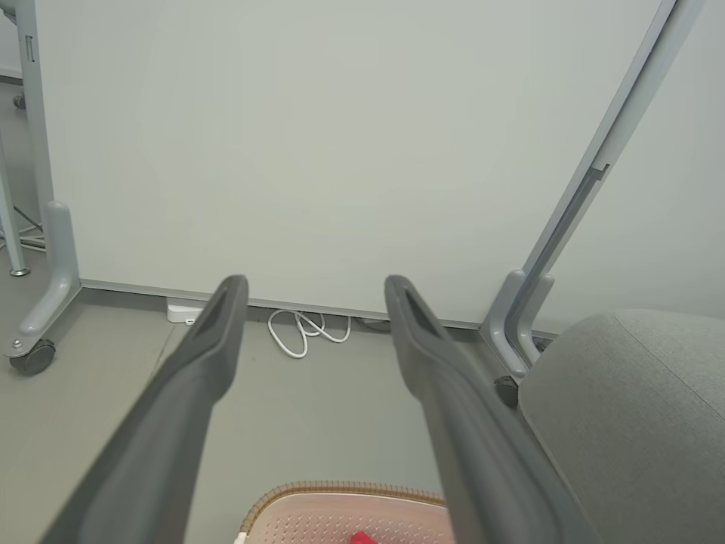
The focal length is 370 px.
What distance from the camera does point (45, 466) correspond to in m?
0.475

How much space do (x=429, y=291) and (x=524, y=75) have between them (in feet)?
1.498

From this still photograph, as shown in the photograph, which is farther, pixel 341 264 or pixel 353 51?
pixel 341 264

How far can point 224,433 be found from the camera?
0.598 m

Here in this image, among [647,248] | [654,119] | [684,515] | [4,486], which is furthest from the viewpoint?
[647,248]

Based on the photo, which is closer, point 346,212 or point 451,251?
point 346,212

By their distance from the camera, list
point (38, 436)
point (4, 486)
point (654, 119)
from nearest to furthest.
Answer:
point (4, 486) → point (38, 436) → point (654, 119)

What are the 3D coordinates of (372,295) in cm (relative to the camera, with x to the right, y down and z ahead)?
(2.4, 5.1, 83.7)

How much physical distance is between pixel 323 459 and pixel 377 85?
62.4 centimetres

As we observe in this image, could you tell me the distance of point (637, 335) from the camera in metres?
0.537

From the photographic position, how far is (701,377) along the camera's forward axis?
0.460 meters

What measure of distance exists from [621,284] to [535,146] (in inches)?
18.41

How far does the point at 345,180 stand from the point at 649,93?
576 millimetres

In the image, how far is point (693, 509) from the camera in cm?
39.7

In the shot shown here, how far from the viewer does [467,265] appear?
836 millimetres

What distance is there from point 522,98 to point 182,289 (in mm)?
746

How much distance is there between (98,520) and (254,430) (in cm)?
63.8

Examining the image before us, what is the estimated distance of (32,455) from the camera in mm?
480

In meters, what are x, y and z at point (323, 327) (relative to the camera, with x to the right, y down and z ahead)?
(-0.091, 0.132, 0.881)

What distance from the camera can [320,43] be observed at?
1.817ft

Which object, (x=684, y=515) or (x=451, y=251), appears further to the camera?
(x=451, y=251)

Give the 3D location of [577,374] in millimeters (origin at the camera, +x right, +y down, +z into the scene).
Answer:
(317, 151, 572)

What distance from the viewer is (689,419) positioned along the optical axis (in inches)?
17.01
